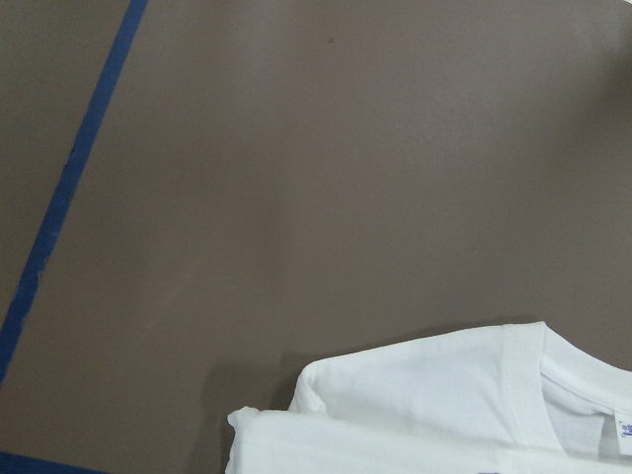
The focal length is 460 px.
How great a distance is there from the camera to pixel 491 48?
325 mm

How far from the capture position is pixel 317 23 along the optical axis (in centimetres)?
30.0

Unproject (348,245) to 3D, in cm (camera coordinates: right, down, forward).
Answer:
(1.9, 0.3, 27.6)

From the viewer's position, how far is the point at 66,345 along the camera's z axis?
0.771 ft

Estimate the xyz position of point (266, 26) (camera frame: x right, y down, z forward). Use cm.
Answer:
(-3.2, -13.6, 29.2)

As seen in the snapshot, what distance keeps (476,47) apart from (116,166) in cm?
25.2

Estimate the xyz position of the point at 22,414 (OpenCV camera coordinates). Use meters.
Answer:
(-0.145, 0.086, 0.225)

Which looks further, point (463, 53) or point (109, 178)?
point (463, 53)

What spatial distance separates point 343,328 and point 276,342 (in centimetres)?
4.0

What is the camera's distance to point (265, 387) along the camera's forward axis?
0.251 m

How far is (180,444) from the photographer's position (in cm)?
23.7

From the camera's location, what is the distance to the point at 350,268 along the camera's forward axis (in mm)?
274

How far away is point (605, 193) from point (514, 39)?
12.7 centimetres

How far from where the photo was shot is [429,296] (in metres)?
0.281

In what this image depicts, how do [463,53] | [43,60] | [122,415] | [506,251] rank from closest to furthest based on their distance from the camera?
[122,415], [43,60], [506,251], [463,53]

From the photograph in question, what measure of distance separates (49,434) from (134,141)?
158 millimetres

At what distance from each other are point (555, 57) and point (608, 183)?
0.099 m

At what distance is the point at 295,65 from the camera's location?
291 millimetres

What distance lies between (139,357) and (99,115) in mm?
137

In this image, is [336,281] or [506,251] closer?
[336,281]

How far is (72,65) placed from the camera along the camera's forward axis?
26.2 cm

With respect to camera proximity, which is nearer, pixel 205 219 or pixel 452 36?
pixel 205 219

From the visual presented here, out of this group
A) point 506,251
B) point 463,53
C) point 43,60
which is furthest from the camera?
point 463,53
